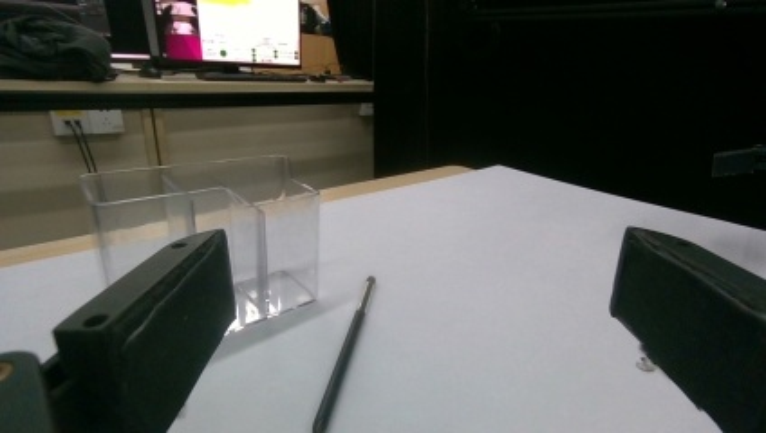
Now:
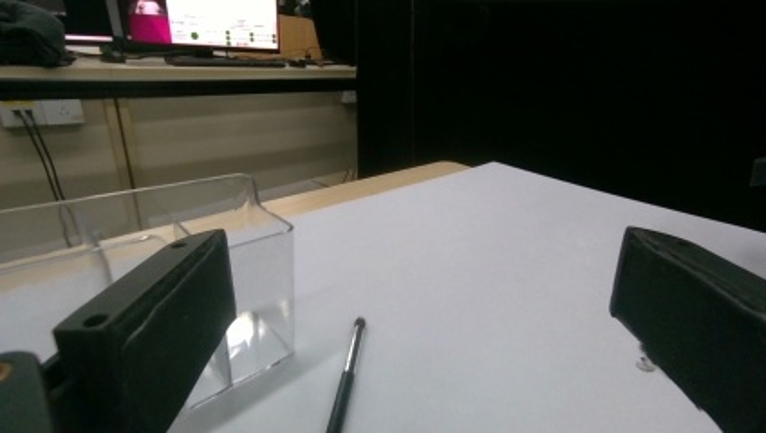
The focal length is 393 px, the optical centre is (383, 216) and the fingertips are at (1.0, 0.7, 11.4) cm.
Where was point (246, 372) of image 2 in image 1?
[278, 310]
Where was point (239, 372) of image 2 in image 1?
[272, 309]
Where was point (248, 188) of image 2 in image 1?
[282, 166]
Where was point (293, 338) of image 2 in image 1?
[317, 289]
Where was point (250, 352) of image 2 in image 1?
[280, 296]
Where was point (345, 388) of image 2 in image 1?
[358, 322]
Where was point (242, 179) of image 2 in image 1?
[278, 159]
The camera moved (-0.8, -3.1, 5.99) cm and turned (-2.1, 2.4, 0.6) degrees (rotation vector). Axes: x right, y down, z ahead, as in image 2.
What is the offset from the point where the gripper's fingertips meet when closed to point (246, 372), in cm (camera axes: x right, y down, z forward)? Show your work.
In image 1: (278, 310)
Lens distortion: small
With the camera's turn undone = (278, 310) rotated by (2.1, -2.4, -0.6) degrees = (262, 297)
Disparity in y = 297 - 372 = -75 px
Pixels from centre = 297 - 216 = 81 px
Depth = (focal length * move down - pixels from centre * move ahead) / disparity = (393 * (-3.1) - 81 * 5.99) / (-75) = (-1218.3 - 485.19) / (-75) = -1703.49 / (-75) = 22.7 cm
Right of the camera = (x - centre x) * depth / focal length = (246 - 383) * 22.7 / 393 = -7.9 cm
Down from the camera = (y - centre y) * depth / focal length = (372 - 216) * 22.7 / 393 = 9.0 cm
Offset = (right, down, depth) - fingertips = (-7.9, 9.0, 22.7) - (1.0, 0.7, 11.4) = (-8.9, 8.3, 11.3) cm
Between the fingers? no
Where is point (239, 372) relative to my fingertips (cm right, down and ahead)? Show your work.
In image 1: (272, 309)
Lens distortion: small
With the camera's turn undone = (272, 309) rotated by (2.1, -2.4, -0.6) degrees = (256, 296)
Disparity in y = 296 - 372 = -76 px
Pixels from centre = 296 - 216 = 80 px
Depth = (focal length * move down - pixels from centre * move ahead) / disparity = (393 * (-3.1) - 80 * 5.99) / (-76) = (-1218.3 - 479.2) / (-76) = -1697.5 / (-76) = 22.3 cm
Right of the camera = (x - centre x) * depth / focal length = (239 - 383) * 22.3 / 393 = -8.2 cm
Down from the camera = (y - centre y) * depth / focal length = (372 - 216) * 22.3 / 393 = 8.9 cm
Offset = (right, down, depth) - fingertips = (-8.2, 8.9, 22.3) - (1.0, 0.7, 11.4) = (-9.2, 8.2, 10.9) cm
Between the fingers? no
